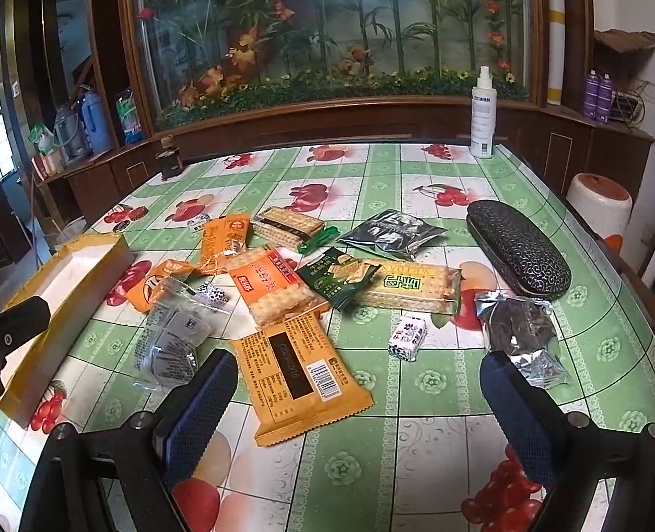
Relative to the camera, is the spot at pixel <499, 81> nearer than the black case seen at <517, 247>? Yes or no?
No.

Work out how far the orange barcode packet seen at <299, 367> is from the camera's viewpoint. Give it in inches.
Somewhere near 8.5 inches.

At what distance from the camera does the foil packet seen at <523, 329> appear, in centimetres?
About 20.2 centimetres from the camera.

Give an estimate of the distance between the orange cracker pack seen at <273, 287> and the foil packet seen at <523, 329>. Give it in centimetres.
Just about 21.0 centimetres.

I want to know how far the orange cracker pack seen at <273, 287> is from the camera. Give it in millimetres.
Roughly 282 millimetres from the viewpoint.

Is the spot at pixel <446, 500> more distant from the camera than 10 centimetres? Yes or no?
Yes.

